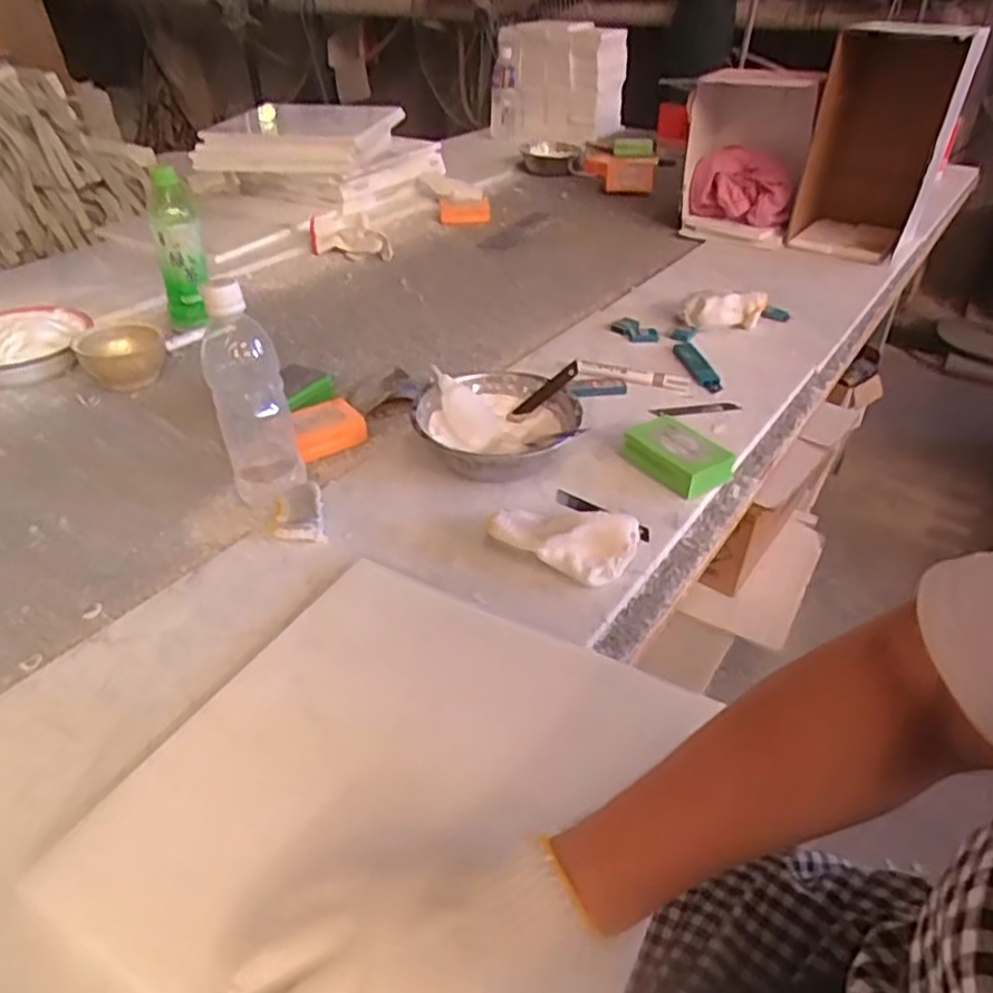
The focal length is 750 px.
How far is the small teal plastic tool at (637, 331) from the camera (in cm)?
97.9
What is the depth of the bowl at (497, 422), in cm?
74.4
